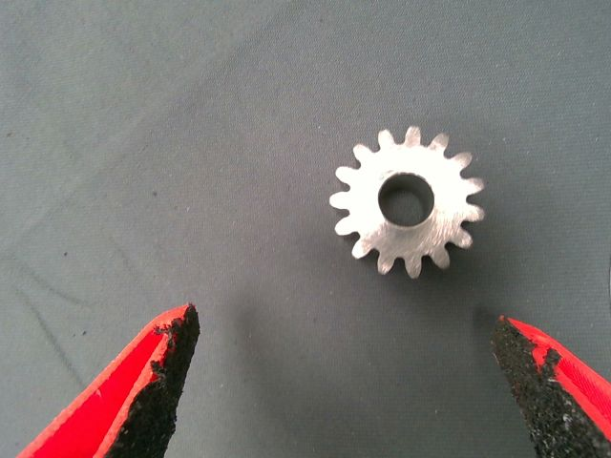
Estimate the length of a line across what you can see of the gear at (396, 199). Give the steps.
True size ≈ 3.7 cm
Edge pixels: (350, 188), (480, 220)
Size in the image = √((480 − 350)² + (220 − 188)²) = 134 px
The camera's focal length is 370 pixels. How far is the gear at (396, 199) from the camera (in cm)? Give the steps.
Distance = focal length × true size / size in the image = 370 × 3.7 / 134 = 10.2 cm
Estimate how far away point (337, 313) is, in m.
0.124
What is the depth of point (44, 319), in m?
0.139
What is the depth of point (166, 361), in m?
0.076
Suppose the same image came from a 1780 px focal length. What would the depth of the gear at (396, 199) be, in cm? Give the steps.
Distance = focal length × true size / size in the image = 1780 × 3.7 / 134 = 49.1 cm
